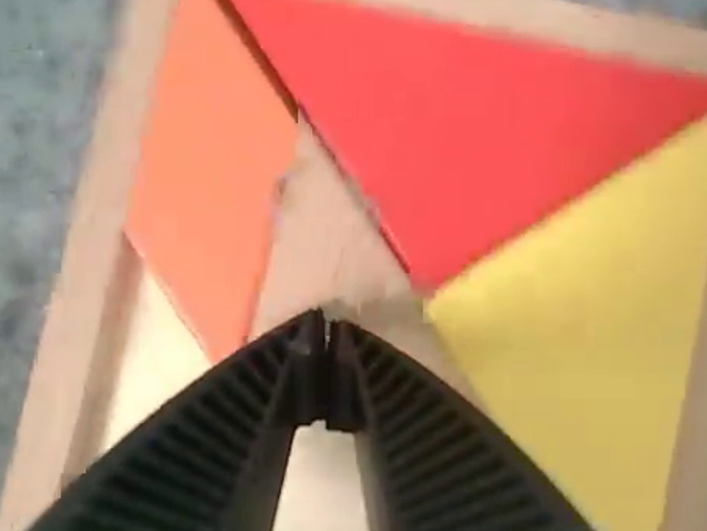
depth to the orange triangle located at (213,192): 13.2cm.
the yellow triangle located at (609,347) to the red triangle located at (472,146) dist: 4.5cm.
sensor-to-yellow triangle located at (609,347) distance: 13.1cm.
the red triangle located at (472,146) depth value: 13.3cm.
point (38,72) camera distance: 13.5cm.
